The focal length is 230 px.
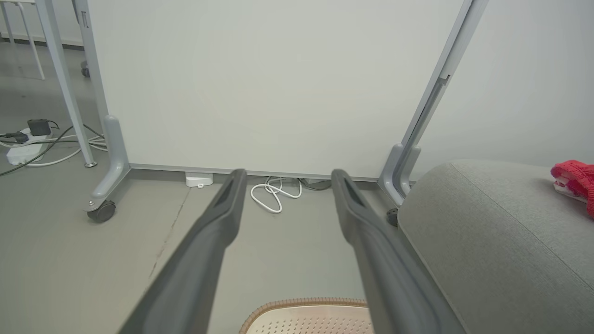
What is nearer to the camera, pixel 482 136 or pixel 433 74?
pixel 433 74

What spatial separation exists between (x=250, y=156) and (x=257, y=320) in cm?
51.3

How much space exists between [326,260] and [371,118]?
1.564ft

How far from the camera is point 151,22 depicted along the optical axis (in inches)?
21.31

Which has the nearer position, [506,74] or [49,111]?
[506,74]

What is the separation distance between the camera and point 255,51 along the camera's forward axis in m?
0.61

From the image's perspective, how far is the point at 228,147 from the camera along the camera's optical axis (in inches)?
29.68

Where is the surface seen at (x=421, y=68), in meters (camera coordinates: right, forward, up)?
(0.387, 0.696, 0.282)

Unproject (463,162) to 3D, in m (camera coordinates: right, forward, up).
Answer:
(0.418, 0.559, -0.007)

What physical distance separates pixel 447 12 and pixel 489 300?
0.71m

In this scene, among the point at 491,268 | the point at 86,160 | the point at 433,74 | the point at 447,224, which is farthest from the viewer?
the point at 86,160

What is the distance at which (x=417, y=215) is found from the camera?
1.907 feet

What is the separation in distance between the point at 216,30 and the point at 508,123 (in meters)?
1.07

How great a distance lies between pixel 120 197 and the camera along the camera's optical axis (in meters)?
0.71

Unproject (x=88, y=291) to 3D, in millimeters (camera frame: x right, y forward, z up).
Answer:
(-455, 466, -290)

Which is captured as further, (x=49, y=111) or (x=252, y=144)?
(x=49, y=111)

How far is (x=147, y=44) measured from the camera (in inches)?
22.25

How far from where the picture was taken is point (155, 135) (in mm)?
698

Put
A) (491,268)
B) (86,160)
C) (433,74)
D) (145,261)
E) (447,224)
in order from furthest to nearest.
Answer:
(86,160) → (433,74) → (145,261) → (447,224) → (491,268)

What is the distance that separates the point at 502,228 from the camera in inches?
15.35

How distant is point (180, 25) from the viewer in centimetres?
55.4

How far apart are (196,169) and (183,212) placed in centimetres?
15.3

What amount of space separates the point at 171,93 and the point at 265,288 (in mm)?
585
